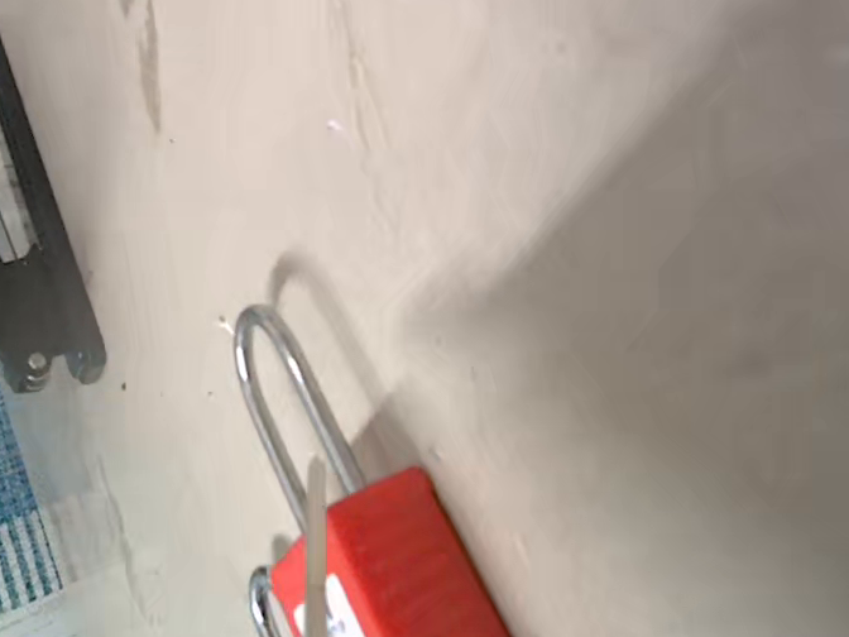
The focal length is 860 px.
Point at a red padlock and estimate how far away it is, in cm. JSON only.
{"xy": [416, 631], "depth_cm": 12.9}
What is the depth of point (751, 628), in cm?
9.2
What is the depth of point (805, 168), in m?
0.075
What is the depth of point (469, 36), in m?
0.108
